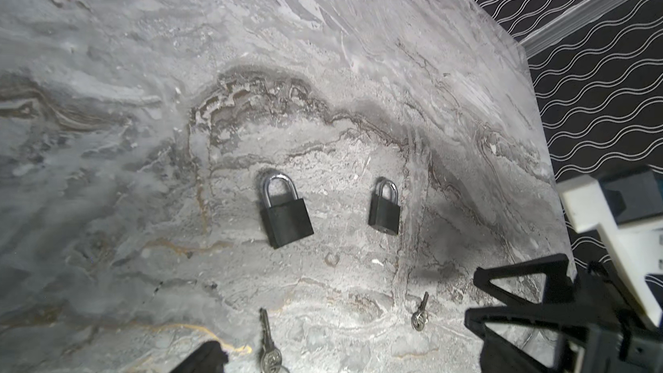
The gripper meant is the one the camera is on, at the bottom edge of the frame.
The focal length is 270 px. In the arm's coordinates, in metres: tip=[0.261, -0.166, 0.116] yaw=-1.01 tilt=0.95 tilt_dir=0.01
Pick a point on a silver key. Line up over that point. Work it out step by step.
Silver key: at (270, 362)
Going straight down, the gripper lands at: (253, 328)
Offset right in the picture ≈ 0.013 m
Offset up in the picture ≈ -0.021 m
Picture right, in the arm's axes = (cos(yaw), sin(yaw)) = (cos(-1.01), sin(-1.01)) = (0.532, -0.847)
Picture up, in the arm's axes = (-sin(yaw), cos(yaw)) = (0.847, 0.532)
Move = offset right · picture right + offset up · picture up = 0.013 · (0.532, -0.847) + (-0.021) · (0.847, 0.532) = (-0.011, -0.022) m
Goal = tip + move = (0.261, -0.166) + (-0.011, -0.022) = (0.250, -0.188) m
Distance to move = √((-0.011)² + (-0.022)²) = 0.025 m
Lined up already (within 0.02 m)? 0.025 ≥ 0.02, so no
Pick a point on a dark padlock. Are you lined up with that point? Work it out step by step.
Dark padlock: at (286, 219)
Going straight down, the gripper lands at: (253, 328)
Offset right in the picture ≈ 0.013 m
Offset up in the picture ≈ 0.068 m
Picture right, in the arm's axes = (cos(yaw), sin(yaw)) = (cos(-1.01), sin(-1.01)) = (0.532, -0.847)
Picture up, in the arm's axes = (-sin(yaw), cos(yaw)) = (0.847, 0.532)
Move = offset right · picture right + offset up · picture up = 0.013 · (0.532, -0.847) + 0.068 · (0.847, 0.532) = (0.065, 0.025) m
Goal = tip + move = (0.261, -0.166) + (0.065, 0.025) = (0.326, -0.141) m
Distance to move = √(0.065² + 0.025²) = 0.070 m
Lined up (within 0.02 m)? 0.070 ≥ 0.02, so no
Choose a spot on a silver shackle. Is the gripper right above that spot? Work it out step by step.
Silver shackle: at (276, 174)
Going straight down, the gripper lands at: (253, 328)
Offset right in the picture ≈ 0.004 m
Offset up in the picture ≈ 0.100 m
Picture right, in the arm's axes = (cos(yaw), sin(yaw)) = (cos(-1.01), sin(-1.01)) = (0.532, -0.847)
Picture up, in the arm's axes = (-sin(yaw), cos(yaw)) = (0.847, 0.532)
Move = offset right · picture right + offset up · picture up = 0.004 · (0.532, -0.847) + 0.100 · (0.847, 0.532) = (0.087, 0.050) m
Goal = tip + move = (0.261, -0.166) + (0.087, 0.050) = (0.348, -0.116) m
Distance to move = √(0.087² + 0.050²) = 0.100 m
Lined up (within 0.02 m)? 0.100 ≥ 0.02, so no
